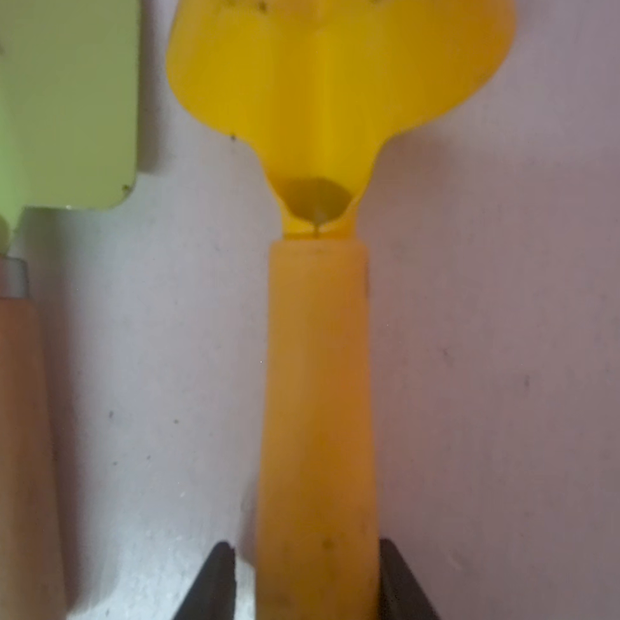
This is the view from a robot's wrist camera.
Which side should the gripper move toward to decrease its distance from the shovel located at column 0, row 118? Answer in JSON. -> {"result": "left"}
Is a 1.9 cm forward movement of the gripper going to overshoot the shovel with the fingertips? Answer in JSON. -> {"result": false}
